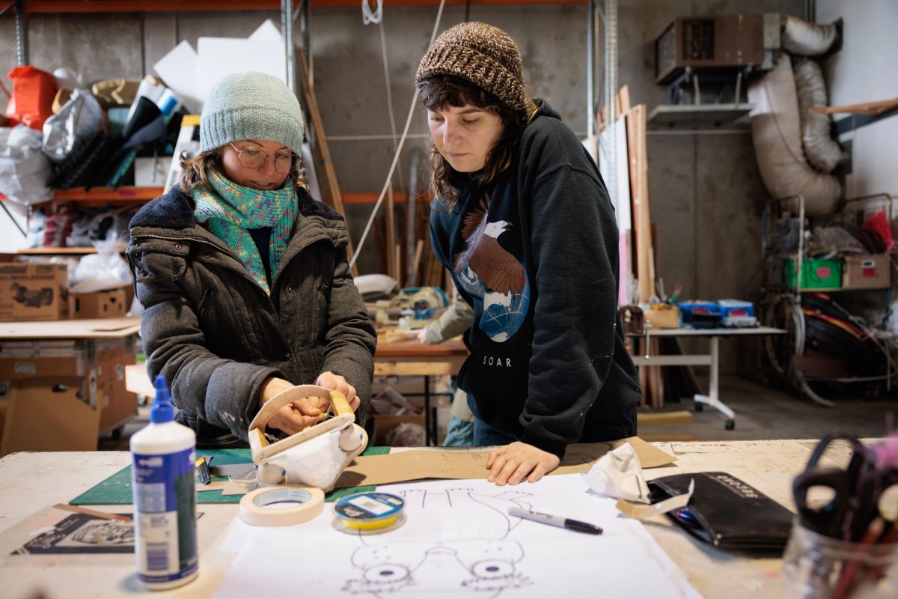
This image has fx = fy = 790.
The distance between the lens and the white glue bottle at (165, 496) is 32.9 inches.
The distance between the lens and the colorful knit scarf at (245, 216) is 53.4 inches.
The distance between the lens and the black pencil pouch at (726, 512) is 38.5 inches.
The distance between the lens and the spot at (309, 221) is 56.3 inches.
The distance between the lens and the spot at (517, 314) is 51.4 inches.
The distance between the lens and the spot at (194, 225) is 50.9 inches.
